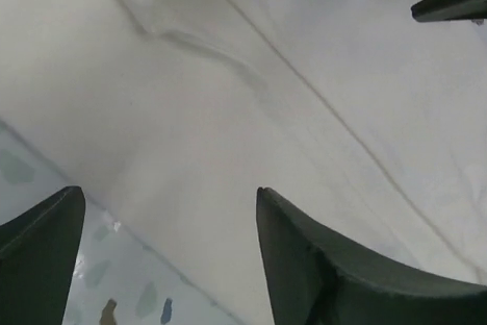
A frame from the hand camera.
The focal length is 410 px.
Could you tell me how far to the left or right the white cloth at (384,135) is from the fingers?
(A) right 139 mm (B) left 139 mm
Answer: A
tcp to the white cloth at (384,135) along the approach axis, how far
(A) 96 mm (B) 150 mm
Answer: A
